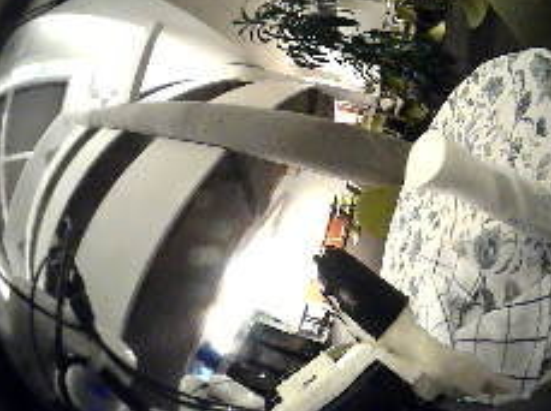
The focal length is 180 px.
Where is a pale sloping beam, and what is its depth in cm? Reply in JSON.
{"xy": [340, 150], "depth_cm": 182.5}
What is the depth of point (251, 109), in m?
1.969
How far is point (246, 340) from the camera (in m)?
2.960
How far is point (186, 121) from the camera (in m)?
2.089
